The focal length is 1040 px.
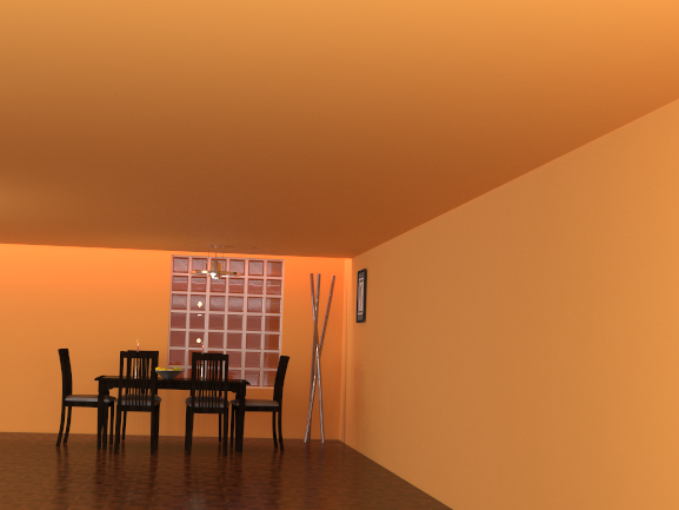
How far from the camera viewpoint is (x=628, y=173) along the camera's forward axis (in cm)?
375

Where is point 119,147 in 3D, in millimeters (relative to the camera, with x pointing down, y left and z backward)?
(-463, 953, -4502)

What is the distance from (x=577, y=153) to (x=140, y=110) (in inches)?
68.8

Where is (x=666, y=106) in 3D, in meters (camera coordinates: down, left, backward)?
(-0.49, -1.07, -3.48)

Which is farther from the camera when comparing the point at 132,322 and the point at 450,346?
the point at 132,322

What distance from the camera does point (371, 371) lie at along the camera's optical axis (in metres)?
8.50

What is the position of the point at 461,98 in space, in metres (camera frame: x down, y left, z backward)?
(-0.51, -0.40, -3.47)

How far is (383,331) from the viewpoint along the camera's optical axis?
8.08 meters

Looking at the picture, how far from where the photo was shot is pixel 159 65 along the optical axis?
10.3ft

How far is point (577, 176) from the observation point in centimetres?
424

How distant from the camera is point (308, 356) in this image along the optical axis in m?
10.0

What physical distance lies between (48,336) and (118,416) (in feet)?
6.20

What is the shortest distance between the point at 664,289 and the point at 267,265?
22.5ft

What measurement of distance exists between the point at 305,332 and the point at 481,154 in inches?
228

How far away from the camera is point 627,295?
12.2 ft

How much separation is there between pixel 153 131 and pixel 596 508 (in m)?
2.23

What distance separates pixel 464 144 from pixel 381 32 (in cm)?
151

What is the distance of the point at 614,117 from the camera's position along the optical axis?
3686 millimetres

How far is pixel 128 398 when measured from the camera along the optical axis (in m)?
8.17

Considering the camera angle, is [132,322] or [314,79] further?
[132,322]

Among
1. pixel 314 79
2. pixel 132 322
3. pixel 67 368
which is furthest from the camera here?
pixel 132 322

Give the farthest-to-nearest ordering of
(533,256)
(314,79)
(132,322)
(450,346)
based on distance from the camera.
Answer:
(132,322) → (450,346) → (533,256) → (314,79)
